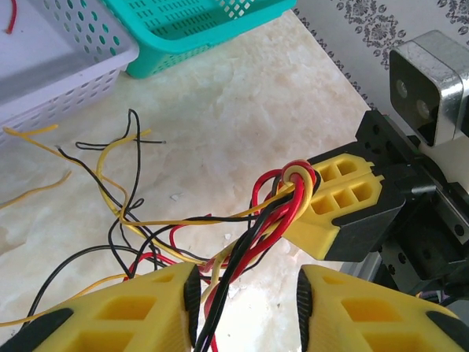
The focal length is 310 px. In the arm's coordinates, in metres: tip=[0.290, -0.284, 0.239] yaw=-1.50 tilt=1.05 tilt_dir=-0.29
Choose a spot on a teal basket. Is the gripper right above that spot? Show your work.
Teal basket: pixel (179, 15)
Spot straight below the gripper: (236, 281)
Error right in the picture ≈ 0.011 m (measured in the arm's xy plane; from this camera angle, the point appears left of the landing spot)
Error up in the picture ≈ 0.372 m
Picture right, in the arm's axes = (cos(yaw), sin(yaw)) = (cos(-1.50), sin(-1.50)) = (0.071, -0.997)
Picture up, in the arm's axes = (-sin(yaw), cos(yaw)) = (0.997, 0.071)
Move = error right × picture right + error up × picture up = 0.011 × (0.071, -0.997) + 0.372 × (0.997, 0.071) = (0.372, 0.015) m
Target = tip + move = (0.290, -0.284) + (0.372, 0.015) = (0.662, -0.269) m
Distance to move = √(0.372² + 0.015²) = 0.372 m
Lined up (within 0.02 m)? 0.372 ≥ 0.02, so no
